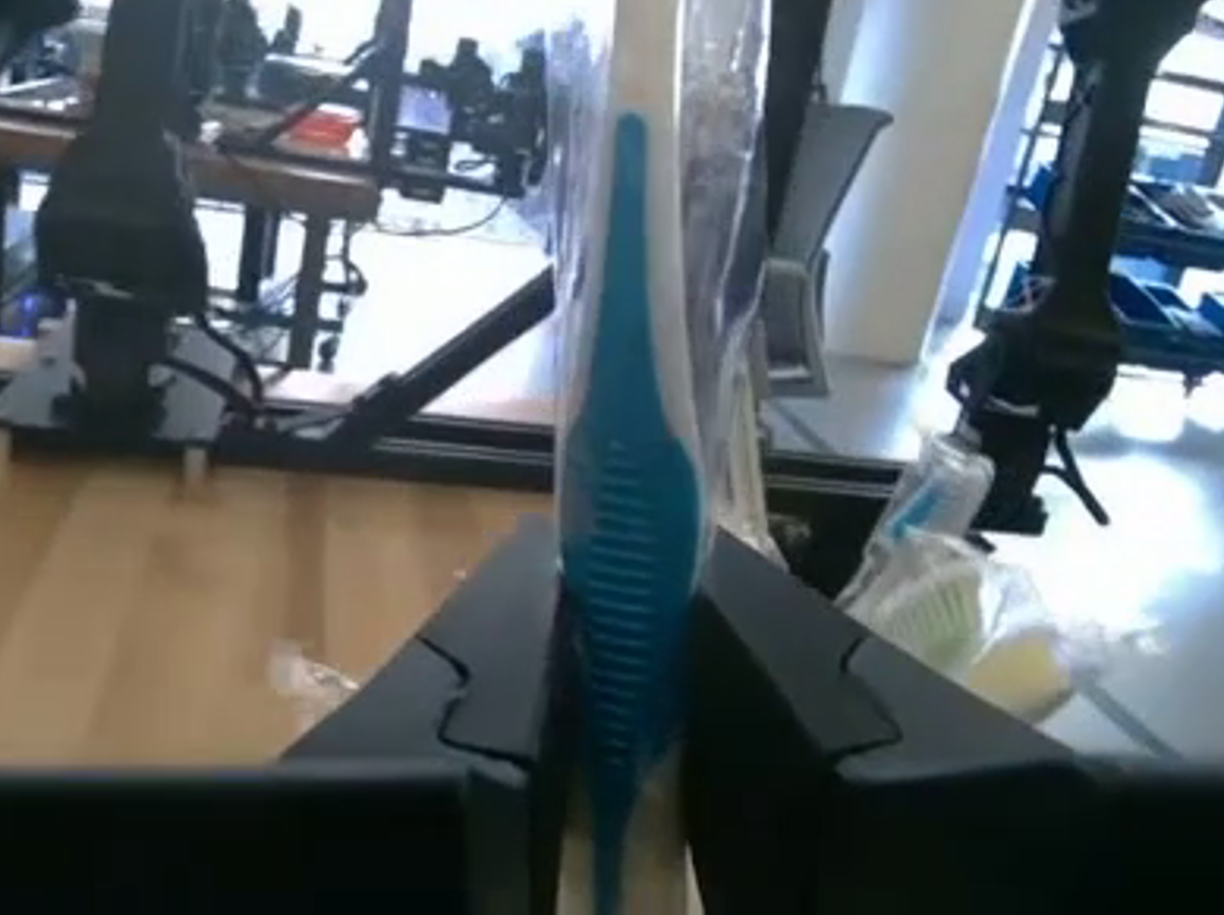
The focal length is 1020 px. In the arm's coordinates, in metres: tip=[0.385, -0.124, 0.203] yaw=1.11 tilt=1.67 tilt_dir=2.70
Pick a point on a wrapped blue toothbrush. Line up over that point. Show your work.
Wrapped blue toothbrush: pixel (627, 539)
Spot straight below the gripper: below the picture
Offset right in the picture ≈ -0.004 m
Offset up in the picture ≈ -0.026 m (measured in the arm's xy plane; from this camera angle, the point appears above the landing spot)
Picture right, in the arm's axes = (cos(yaw), sin(yaw)) = (cos(1.11), sin(1.11)) = (0.445, 0.896)
Picture up, in the arm's axes = (-sin(yaw), cos(yaw)) = (-0.896, 0.445)
Move = offset right × picture right + offset up × picture up = -0.004 × (0.445, 0.896) + (-0.026) × (-0.896, 0.445) = (0.022, -0.015) m
Goal = tip + move = (0.385, -0.124) + (0.022, -0.015) = (0.407, -0.139) m
Distance to move = √(0.022² + (-0.015)²) = 0.027 m
Lined up to begin with (within 0.02 m)? 0.027 ≥ 0.02, so no
